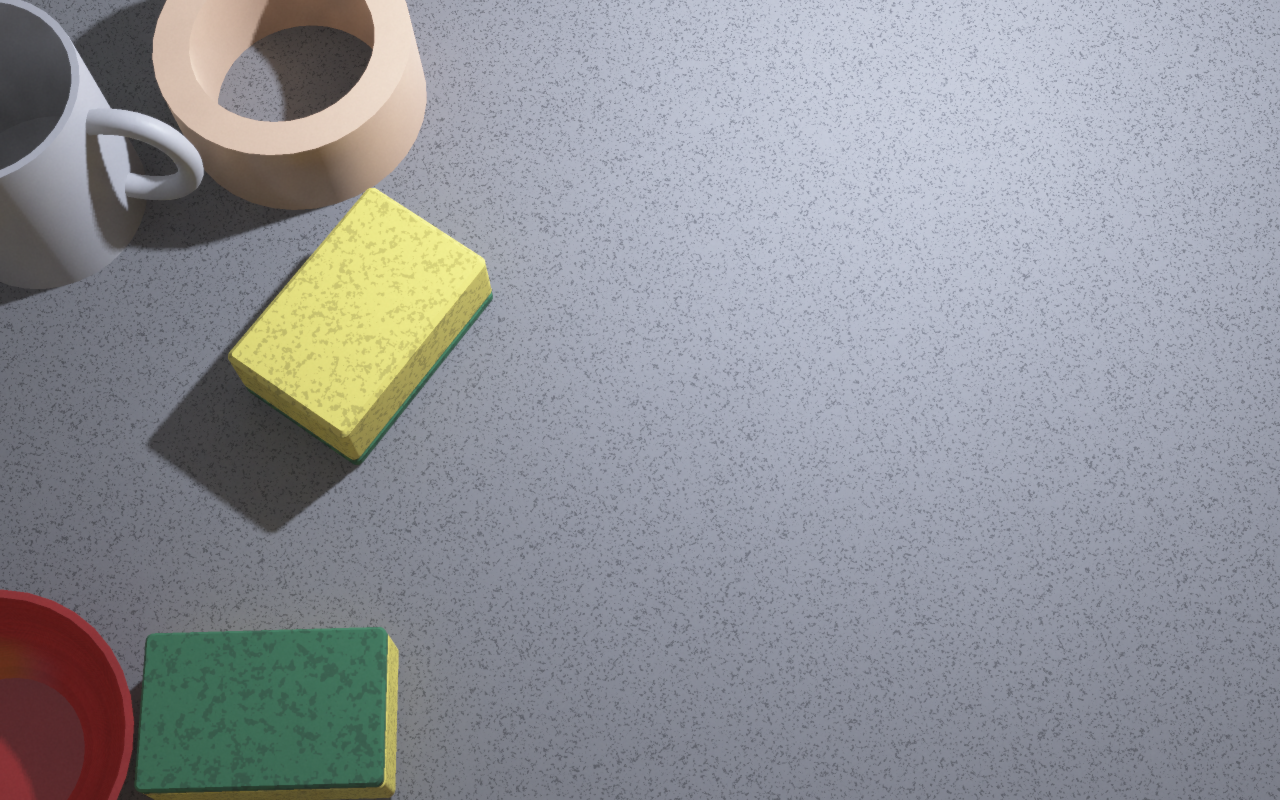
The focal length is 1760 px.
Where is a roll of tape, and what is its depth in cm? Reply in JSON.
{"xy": [304, 147], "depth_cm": 69.9}
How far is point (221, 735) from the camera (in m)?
0.63
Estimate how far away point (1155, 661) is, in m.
0.67
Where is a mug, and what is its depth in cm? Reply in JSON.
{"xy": [79, 163], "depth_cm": 67.6}
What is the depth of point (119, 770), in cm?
62.7
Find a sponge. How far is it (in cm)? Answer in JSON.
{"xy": [268, 715], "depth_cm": 63.4}
